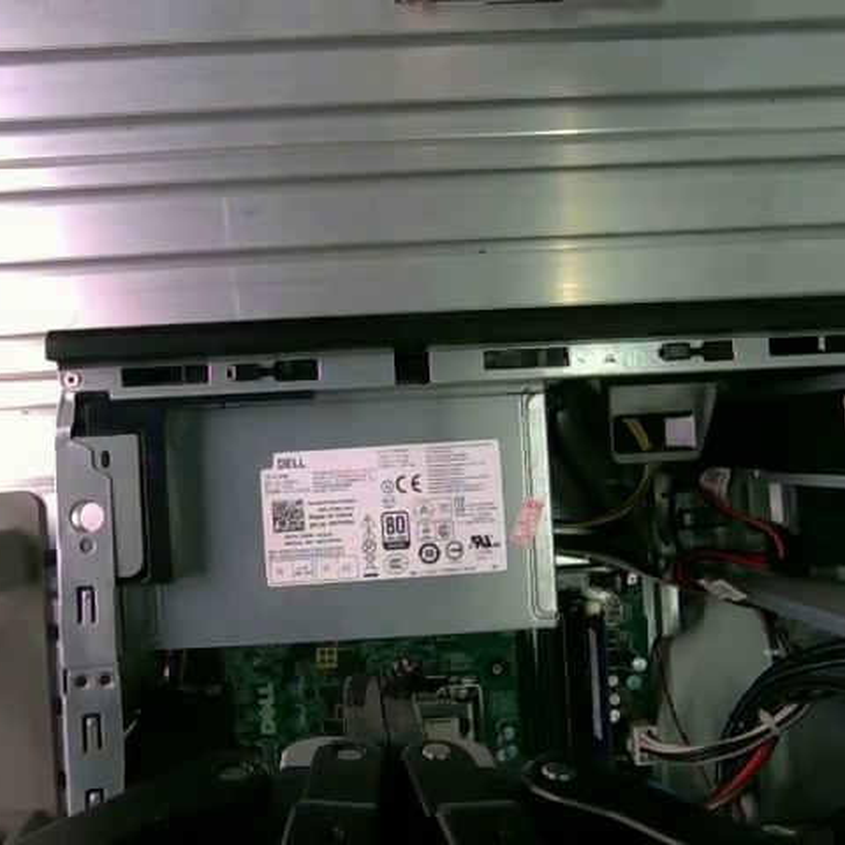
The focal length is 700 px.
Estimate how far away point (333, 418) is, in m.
0.224
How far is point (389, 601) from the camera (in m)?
0.224
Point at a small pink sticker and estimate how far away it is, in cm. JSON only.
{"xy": [532, 511], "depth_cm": 22.5}
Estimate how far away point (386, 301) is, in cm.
38.5
